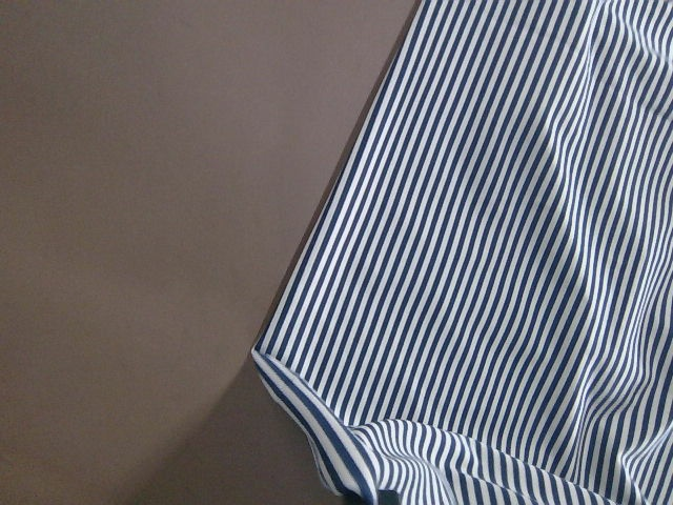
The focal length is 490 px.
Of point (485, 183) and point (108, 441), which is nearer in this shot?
point (108, 441)

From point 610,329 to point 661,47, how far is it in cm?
20.2

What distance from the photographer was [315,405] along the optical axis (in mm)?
241

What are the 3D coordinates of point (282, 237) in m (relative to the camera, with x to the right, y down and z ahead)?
(-0.031, -0.010, 0.277)

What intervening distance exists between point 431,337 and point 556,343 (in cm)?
8.8

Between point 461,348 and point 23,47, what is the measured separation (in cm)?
30.3

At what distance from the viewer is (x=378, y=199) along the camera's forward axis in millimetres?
302

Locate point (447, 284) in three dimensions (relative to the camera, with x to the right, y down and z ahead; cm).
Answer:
(7.1, 1.9, 31.3)

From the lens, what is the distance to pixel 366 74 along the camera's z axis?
0.29 meters

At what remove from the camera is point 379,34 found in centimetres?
29.1

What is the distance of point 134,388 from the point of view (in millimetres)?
259

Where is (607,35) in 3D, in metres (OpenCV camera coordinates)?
(0.188, -0.153, 0.338)

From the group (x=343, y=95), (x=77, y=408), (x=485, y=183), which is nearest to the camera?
(x=77, y=408)

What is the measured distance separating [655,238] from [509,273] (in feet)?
0.37

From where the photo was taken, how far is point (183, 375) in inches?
10.42

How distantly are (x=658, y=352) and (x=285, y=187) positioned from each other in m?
0.28

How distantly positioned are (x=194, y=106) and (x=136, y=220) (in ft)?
0.23

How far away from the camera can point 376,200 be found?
302mm

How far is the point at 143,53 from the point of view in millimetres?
263

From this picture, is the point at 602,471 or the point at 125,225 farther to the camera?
the point at 602,471

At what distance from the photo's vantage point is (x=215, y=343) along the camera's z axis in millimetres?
269

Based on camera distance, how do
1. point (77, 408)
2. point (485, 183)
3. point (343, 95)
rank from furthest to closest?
point (485, 183)
point (343, 95)
point (77, 408)
